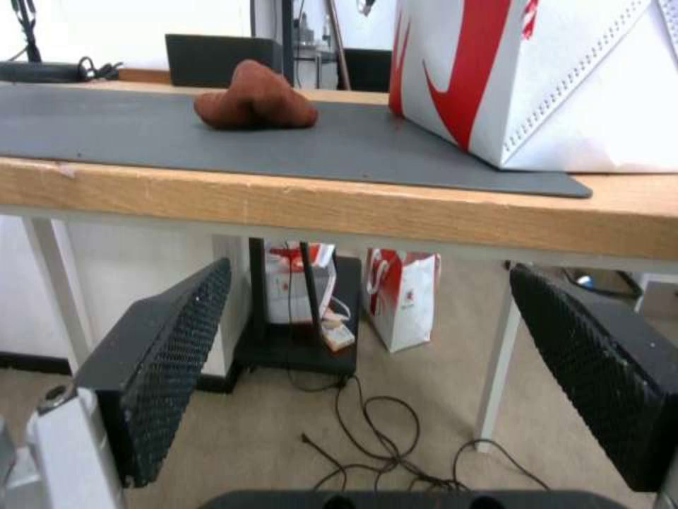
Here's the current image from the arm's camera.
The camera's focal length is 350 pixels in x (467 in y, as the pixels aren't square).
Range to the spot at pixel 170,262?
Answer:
~102.6 cm
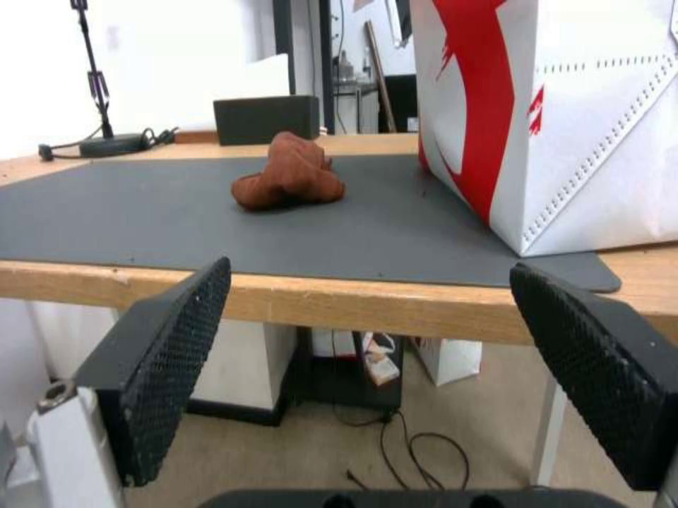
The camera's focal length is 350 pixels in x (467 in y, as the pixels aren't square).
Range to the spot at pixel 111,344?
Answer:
~7.2 cm
